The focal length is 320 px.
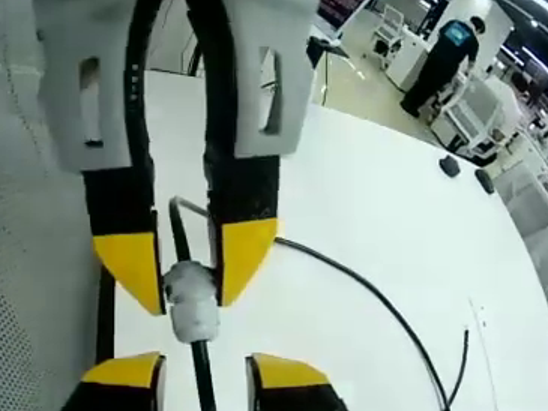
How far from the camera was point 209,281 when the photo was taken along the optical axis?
0.116m

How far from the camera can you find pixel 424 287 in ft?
1.440

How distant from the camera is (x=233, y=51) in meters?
0.083

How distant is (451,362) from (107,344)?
0.448 meters

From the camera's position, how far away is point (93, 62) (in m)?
0.071

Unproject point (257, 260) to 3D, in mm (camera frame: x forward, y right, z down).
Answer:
(114, -6, 20)

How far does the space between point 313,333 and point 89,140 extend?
29.6 cm

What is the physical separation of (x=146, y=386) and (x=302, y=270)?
0.293 metres

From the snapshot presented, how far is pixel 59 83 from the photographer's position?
6.7cm

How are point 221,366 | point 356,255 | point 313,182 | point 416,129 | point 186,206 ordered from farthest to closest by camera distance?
point 416,129 → point 313,182 → point 356,255 → point 186,206 → point 221,366

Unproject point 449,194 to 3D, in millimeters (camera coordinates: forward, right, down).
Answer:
(687, 430, -31)

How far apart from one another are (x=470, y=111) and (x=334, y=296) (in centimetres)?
266.9

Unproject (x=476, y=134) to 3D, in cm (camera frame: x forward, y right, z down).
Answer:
(220.0, 171.0, -58.7)

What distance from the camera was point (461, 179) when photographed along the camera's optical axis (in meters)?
0.801

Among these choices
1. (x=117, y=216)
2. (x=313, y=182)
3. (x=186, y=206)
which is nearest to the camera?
(x=117, y=216)

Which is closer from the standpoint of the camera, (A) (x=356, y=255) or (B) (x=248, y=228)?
(B) (x=248, y=228)

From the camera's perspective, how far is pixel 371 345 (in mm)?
334

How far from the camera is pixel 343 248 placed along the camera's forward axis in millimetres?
410

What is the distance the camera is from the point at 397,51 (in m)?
3.758

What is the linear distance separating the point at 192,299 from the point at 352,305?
11.45 inches

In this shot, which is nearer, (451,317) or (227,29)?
(227,29)

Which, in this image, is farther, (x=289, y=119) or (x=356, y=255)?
(x=356, y=255)

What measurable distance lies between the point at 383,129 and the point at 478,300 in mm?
437
